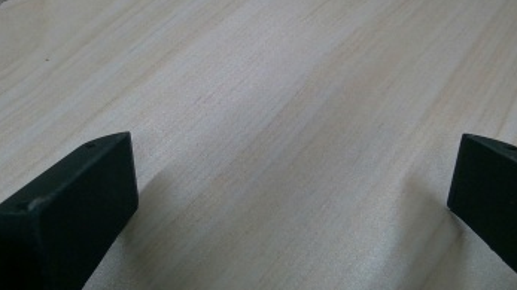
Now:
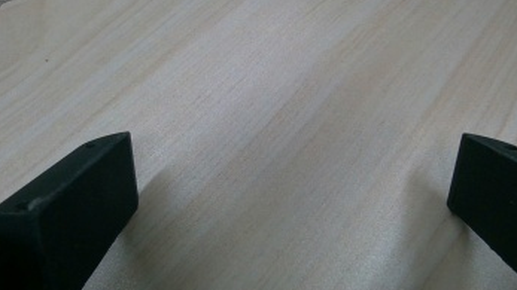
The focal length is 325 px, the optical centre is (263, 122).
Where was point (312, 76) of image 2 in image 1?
[312, 78]
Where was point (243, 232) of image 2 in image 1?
[244, 233]
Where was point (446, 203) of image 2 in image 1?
[445, 203]
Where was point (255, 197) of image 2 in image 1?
[256, 197]
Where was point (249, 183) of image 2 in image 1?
[250, 184]
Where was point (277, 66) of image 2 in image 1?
[278, 67]
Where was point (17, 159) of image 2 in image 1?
[16, 159]
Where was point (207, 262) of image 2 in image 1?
[208, 262]
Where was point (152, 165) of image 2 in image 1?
[153, 166]
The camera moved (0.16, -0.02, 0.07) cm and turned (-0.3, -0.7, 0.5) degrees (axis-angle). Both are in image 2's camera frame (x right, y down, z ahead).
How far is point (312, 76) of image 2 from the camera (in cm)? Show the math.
Same point in image 1: (312, 78)
Lens distortion: small
Corrected for the turn = (312, 78) rotated by (0.3, 0.7, -0.5) degrees = (316, 76)
Parallax in x = 316 - 312 = 4 px, too small to triangulate
Depth ≈ 12.3 cm
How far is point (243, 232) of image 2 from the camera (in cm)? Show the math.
Same point in image 1: (244, 233)
Lens distortion: small
Corrected for the turn = (244, 233) rotated by (0.3, 0.7, -0.5) degrees = (249, 231)
Parallax in x = 249 - 243 = 6 px, too small to triangulate
Depth ≈ 9.8 cm
